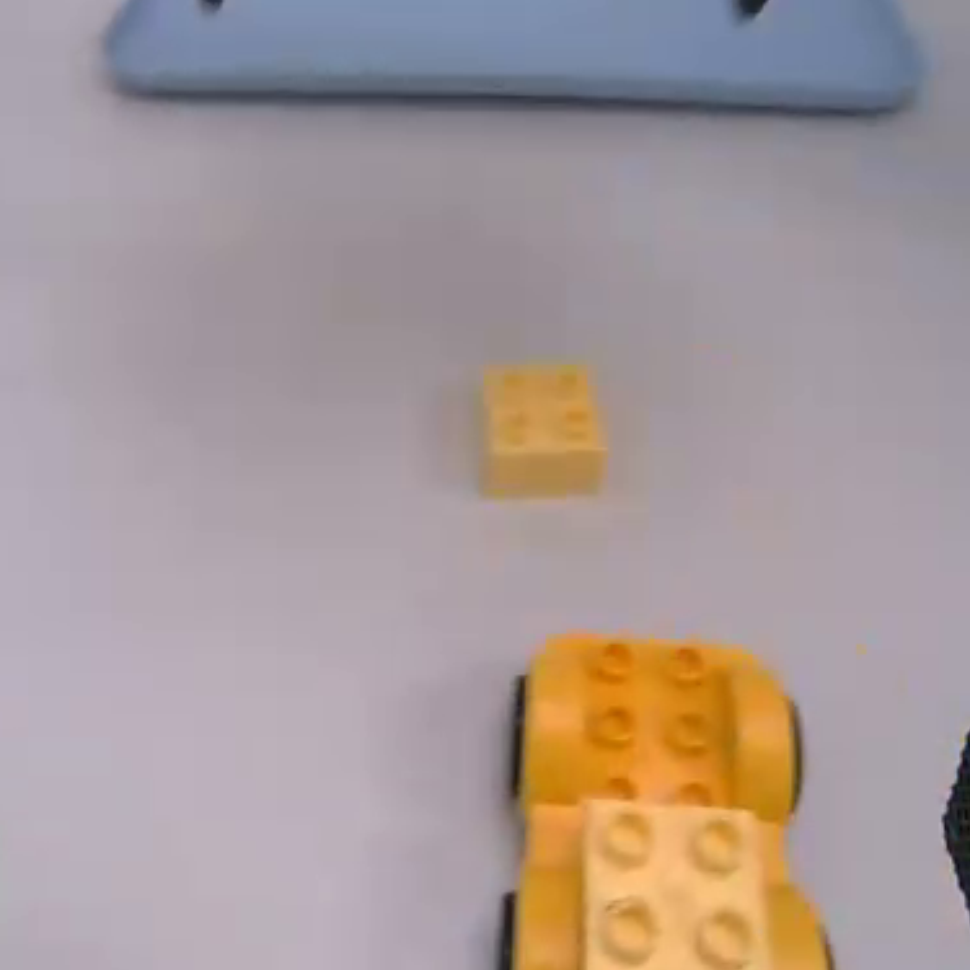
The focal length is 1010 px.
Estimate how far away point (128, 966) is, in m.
0.20
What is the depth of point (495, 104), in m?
0.45
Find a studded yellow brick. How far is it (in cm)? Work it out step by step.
Location: (541, 425)
Endpoints: (544, 366), (544, 495)
Apparent size = 495 - 366 = 129 px
Actual size: about 3.9 cm
Depth = focal length * actual size / apparent size = 1010 * 3.9 / 129 = 30.5 cm
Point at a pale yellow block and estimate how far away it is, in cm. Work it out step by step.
Location: (676, 935)
Endpoints: (583, 913), (766, 913)
Apparent size = 766 - 583 = 183 px
Actual size: about 3.2 cm
Depth = focal length * actual size / apparent size = 1010 * 3.2 / 183 = 17.7 cm
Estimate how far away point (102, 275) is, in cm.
36.8
